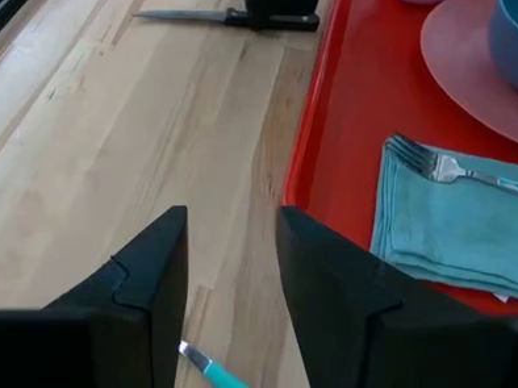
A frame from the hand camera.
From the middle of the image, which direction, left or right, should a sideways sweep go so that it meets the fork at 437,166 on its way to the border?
right

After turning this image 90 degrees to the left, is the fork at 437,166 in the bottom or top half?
top

